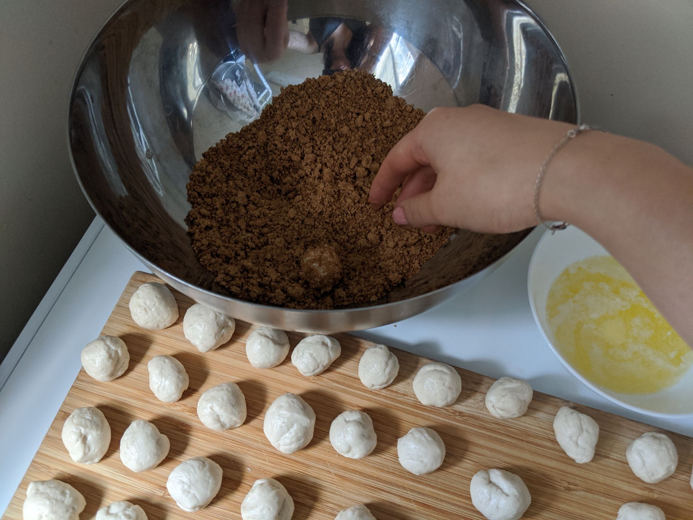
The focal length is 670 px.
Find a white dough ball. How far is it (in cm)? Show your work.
Location: (289, 423)
Endpoints: (287, 452), (291, 393)
Size in the image = sqrt((291 - 287)^2 + (452 - 393)^2) = 59 px
True size ≈ 4.2 cm
Distance = focal length * true size / size in the image = 670 * 4.2 / 59 = 47.7 cm
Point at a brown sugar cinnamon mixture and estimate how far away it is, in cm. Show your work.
Location: (307, 199)
Endpoints: (247, 299), (378, 81)
Size in the image = sqrt((378 - 247)^2 + (299 - 81)^2) = 254 px
True size ≈ 19.0 cm
Distance = focal length * true size / size in the image = 670 * 19.0 / 254 = 50.1 cm
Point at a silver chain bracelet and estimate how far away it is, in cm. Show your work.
Location: (542, 174)
Endpoints: (540, 223), (570, 129)
Size in the image = sqrt((570 - 540)^2 + (223 - 129)^2) = 99 px
True size ≈ 5.6 cm
Distance = focal length * true size / size in the image = 670 * 5.6 / 99 = 37.9 cm
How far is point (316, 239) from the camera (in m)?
0.492
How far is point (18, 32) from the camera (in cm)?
51.2
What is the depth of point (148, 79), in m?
0.518
